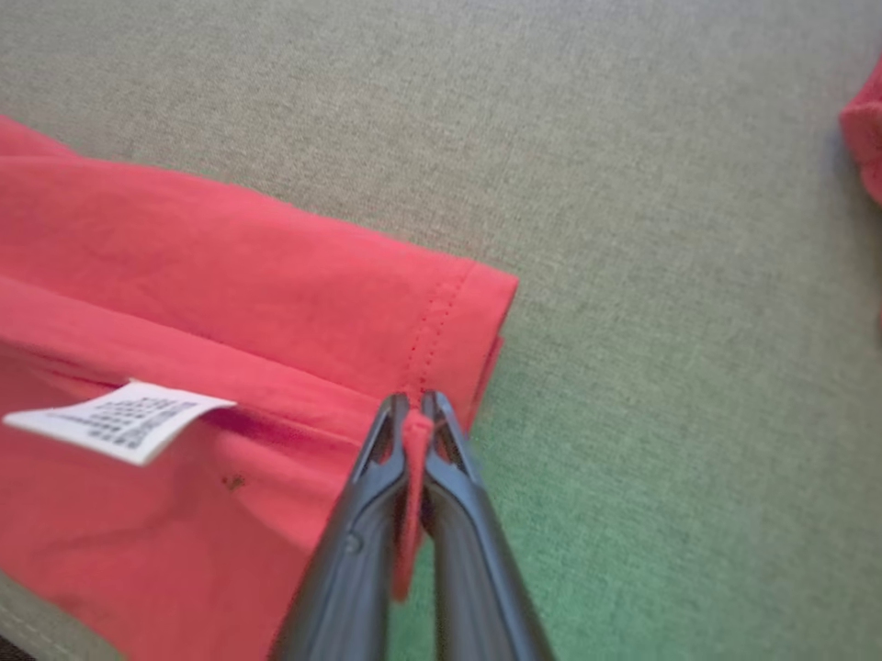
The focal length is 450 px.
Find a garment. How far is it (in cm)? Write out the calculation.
Location: (40, 274)
Edge pixels: (25, 585), (166, 172)
Apparent span = √((166 - 25)² + (585 - 172)²) = 436 px
Real span ≈ 13.7 cm
Depth = focal length · real span / apparent span = 450 · 13.7 / 436 = 14.1 cm
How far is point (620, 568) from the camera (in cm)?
11.8
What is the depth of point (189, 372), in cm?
12.5
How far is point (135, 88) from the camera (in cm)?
17.4
